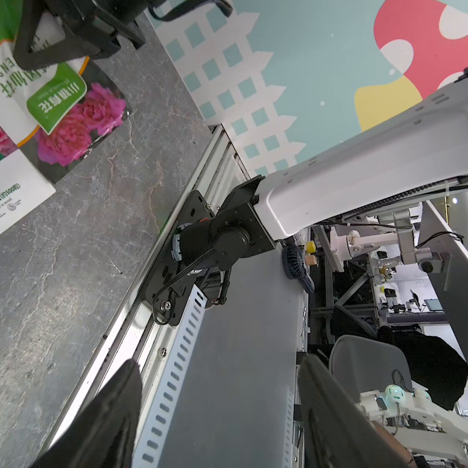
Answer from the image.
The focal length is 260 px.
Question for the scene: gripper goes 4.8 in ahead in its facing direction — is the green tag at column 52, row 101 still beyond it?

Yep.

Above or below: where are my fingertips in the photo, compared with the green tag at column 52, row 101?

Below.

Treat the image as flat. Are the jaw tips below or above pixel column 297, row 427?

Above.

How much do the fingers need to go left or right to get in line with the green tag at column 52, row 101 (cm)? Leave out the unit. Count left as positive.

+15.5

